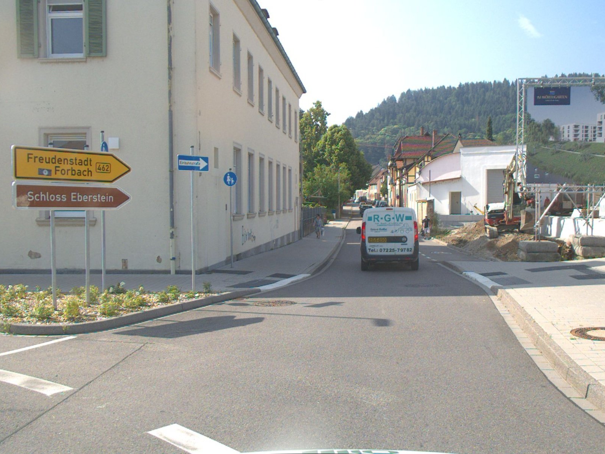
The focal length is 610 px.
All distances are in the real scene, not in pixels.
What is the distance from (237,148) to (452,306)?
12.3 meters

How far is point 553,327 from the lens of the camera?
24.5ft

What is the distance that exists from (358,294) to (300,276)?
4.03 metres

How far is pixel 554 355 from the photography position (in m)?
6.53

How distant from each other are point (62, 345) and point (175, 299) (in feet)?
12.4

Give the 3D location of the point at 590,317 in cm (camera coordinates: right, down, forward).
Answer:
(378, 113, 791)

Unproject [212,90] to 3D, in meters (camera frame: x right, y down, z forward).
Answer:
(-2.54, -3.69, 17.33)

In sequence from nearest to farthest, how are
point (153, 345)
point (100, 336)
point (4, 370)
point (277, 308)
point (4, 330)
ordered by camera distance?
point (4, 370) → point (153, 345) → point (100, 336) → point (4, 330) → point (277, 308)

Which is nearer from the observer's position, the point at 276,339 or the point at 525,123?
the point at 276,339

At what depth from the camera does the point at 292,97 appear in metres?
35.9

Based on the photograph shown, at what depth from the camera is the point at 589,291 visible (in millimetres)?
10510

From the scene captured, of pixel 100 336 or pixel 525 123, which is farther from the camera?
pixel 525 123

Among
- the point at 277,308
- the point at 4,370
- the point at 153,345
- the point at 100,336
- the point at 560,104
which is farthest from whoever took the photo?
the point at 560,104

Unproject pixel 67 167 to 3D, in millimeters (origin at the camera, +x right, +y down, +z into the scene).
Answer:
(-3703, -893, 9712)

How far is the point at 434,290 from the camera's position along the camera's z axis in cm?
1273

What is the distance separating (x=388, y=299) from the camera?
11.3 meters

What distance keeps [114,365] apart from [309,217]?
41.1 meters

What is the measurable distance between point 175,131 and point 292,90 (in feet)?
68.4

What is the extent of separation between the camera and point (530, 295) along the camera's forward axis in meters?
10.3

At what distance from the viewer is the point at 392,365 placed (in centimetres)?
634

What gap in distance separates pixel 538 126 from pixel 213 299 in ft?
43.8

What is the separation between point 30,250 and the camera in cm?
1649

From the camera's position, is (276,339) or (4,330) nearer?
(276,339)
